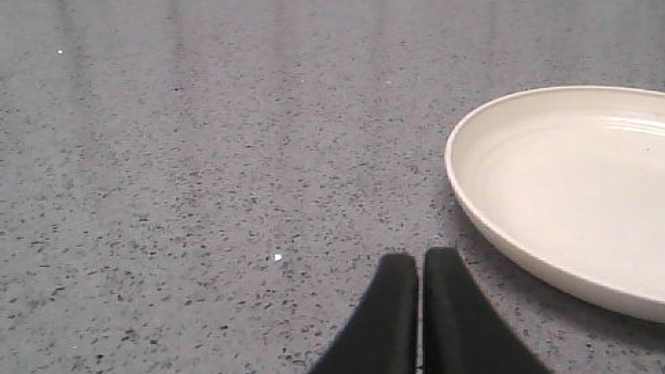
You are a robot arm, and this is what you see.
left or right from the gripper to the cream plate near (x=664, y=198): Right
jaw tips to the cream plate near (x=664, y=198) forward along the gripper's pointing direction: 0.198m
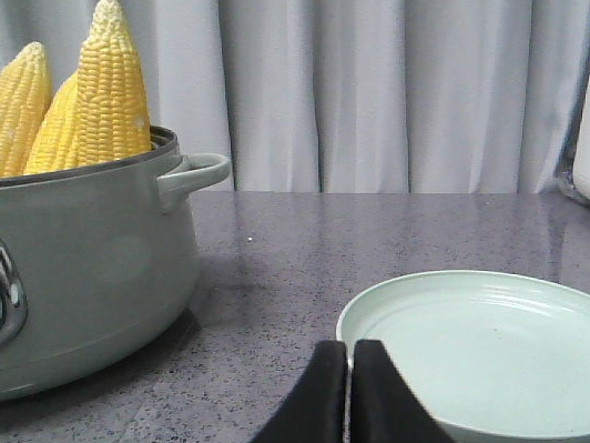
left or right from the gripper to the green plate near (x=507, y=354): Right
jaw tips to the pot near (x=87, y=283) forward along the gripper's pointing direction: 0.178m
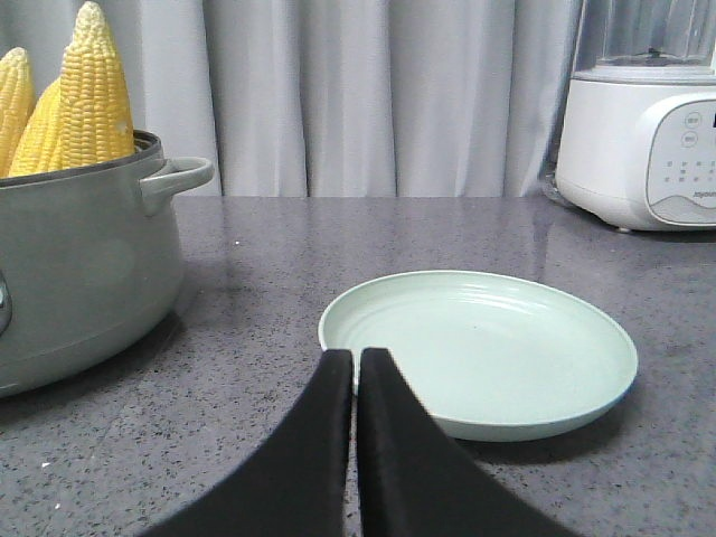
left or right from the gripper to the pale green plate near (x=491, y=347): Right
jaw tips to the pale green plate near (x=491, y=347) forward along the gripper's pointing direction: 0.231m
